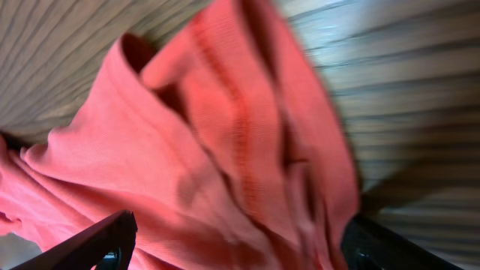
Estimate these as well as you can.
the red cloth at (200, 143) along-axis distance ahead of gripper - 2.2 cm
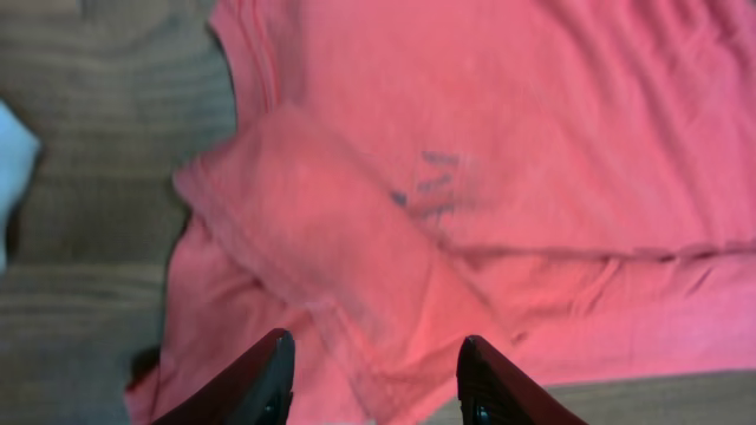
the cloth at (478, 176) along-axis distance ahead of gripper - 16.2 cm
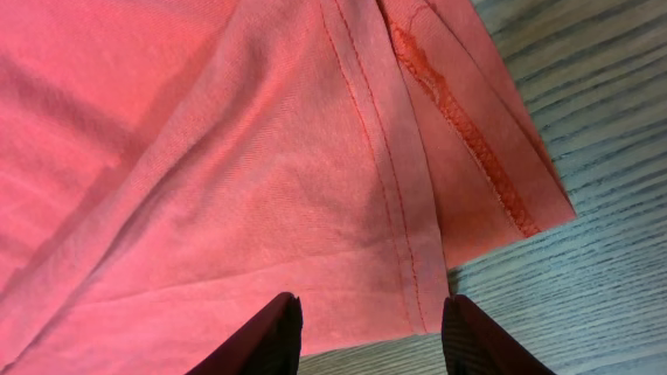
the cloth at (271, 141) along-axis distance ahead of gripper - 7.1 cm
